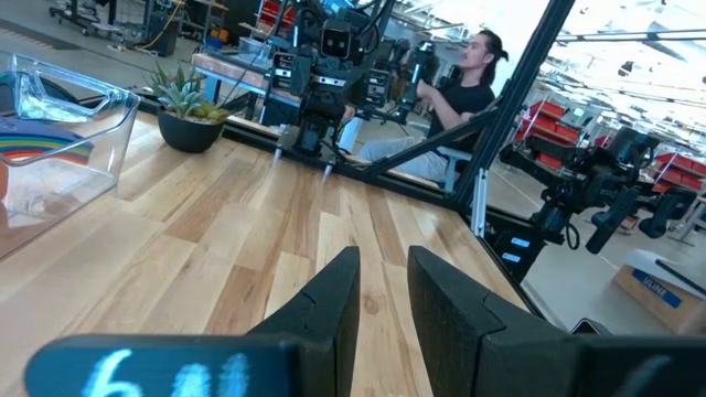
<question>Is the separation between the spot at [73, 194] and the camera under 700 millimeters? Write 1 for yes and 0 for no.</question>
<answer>1</answer>
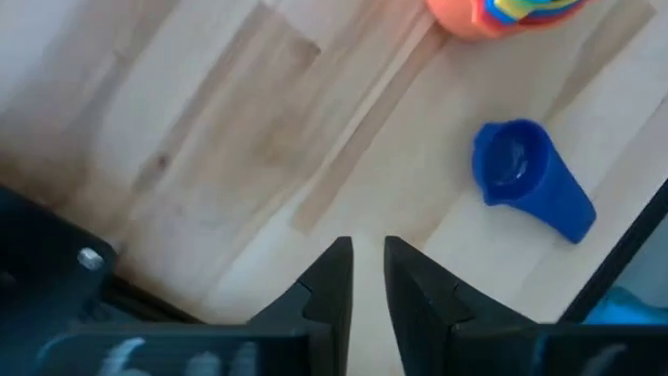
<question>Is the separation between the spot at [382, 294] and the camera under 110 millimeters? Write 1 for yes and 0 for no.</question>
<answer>0</answer>
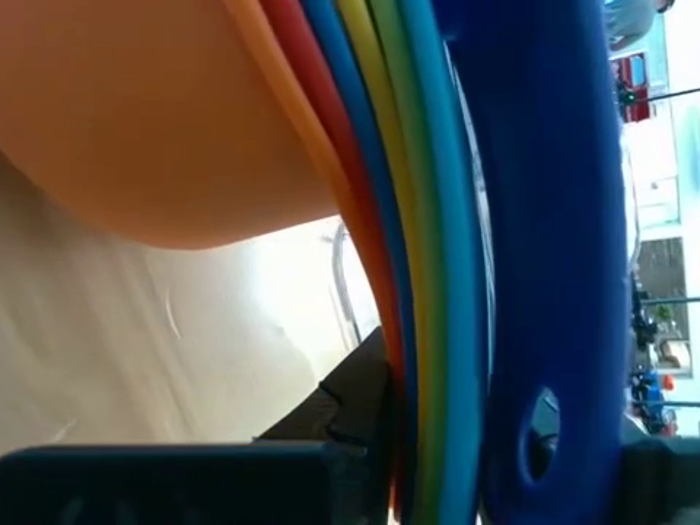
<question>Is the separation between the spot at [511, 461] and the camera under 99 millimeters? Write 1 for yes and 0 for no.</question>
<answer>1</answer>
